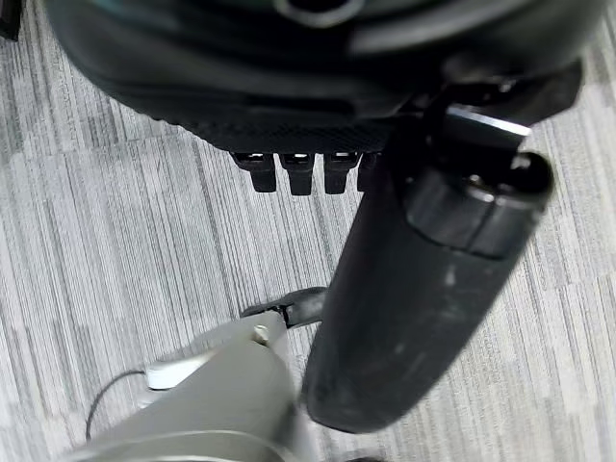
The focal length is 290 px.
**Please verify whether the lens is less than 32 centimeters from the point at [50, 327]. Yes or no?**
No

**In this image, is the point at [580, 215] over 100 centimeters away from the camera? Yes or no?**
No

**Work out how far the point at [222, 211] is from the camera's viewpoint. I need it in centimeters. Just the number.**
58.3

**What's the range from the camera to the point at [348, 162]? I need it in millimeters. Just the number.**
123

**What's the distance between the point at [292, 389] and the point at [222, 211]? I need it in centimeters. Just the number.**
45.9

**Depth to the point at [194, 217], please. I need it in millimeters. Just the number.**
579

